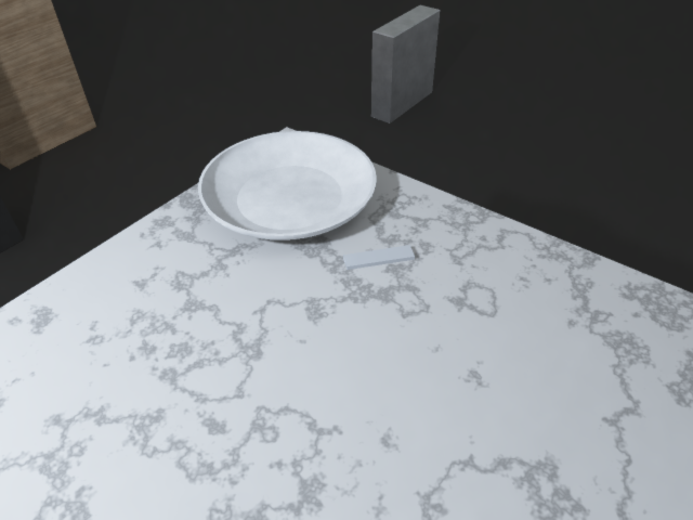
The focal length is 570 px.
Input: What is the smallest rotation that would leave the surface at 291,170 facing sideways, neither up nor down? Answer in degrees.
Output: 89
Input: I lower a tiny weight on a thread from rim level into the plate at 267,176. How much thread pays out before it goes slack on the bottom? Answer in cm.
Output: 3
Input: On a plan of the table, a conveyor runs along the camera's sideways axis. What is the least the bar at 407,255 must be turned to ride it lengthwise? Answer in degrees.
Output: 11
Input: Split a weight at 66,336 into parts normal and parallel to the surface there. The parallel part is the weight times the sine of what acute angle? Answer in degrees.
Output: 0
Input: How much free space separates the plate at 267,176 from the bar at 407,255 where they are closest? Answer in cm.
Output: 4
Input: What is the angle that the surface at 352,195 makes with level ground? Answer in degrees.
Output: 23
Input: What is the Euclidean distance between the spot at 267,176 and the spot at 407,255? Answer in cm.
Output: 27
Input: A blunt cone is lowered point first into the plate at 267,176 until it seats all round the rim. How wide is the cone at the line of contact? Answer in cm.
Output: 24
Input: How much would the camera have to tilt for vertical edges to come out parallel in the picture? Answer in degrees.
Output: 44
